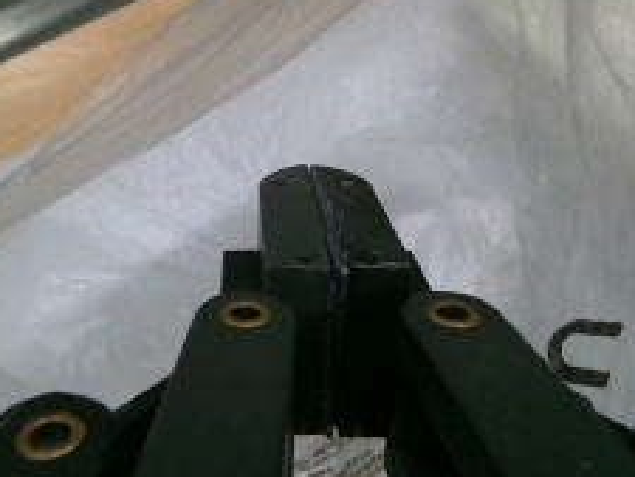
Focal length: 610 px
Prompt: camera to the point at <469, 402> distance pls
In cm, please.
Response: 6.2

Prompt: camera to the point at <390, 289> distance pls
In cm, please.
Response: 8.3

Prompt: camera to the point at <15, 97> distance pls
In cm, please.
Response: 40.7

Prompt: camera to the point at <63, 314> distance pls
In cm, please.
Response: 28.6

